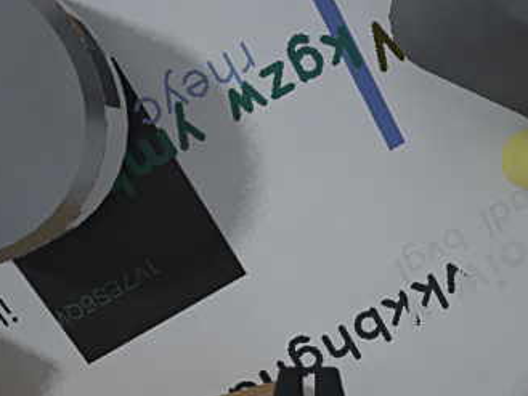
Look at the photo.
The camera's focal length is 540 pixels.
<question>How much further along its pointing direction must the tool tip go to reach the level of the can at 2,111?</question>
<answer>0.054 m</answer>
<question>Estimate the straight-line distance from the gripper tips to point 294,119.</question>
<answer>0.096 m</answer>
